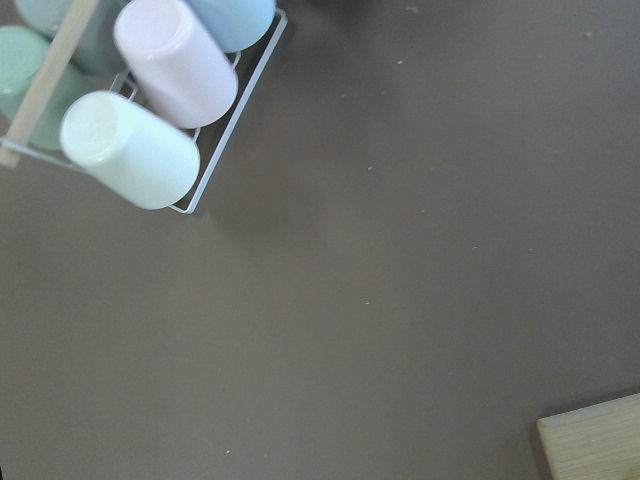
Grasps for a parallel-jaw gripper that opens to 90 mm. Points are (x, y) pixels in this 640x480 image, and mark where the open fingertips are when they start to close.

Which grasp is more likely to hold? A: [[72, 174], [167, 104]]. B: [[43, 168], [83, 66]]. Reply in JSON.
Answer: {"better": "A", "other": "misses"}

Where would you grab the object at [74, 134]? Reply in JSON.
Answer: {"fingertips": [[108, 200], [155, 98]]}

